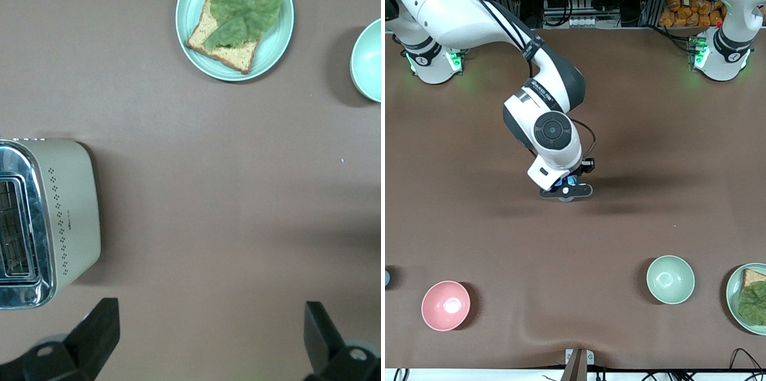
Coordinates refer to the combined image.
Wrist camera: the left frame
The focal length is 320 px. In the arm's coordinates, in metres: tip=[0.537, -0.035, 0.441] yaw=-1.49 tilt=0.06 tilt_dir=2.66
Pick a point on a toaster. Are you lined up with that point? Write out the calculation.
Toaster: pixel (30, 220)
Going straight down, the gripper lands at: (234, 198)
Offset right in the picture ≈ -0.284 m
Offset up in the picture ≈ -0.003 m
Picture right, in the arm's axes = (cos(yaw), sin(yaw)) = (cos(-1.49), sin(-1.49)) = (0.081, -0.997)
Picture up, in the arm's axes = (-sin(yaw), cos(yaw)) = (0.997, 0.081)
Move = offset right × picture right + offset up × picture up = -0.284 × (0.081, -0.997) + (-0.003) × (0.997, 0.081) = (-0.026, 0.283) m
New position = tip + move = (0.537, -0.035) + (-0.026, 0.283) = (0.511, 0.248) m
Distance to move = √((-0.026)² + 0.283²) = 0.284 m
Lined up (within 0.02 m)? 0.284 ≥ 0.02, so no
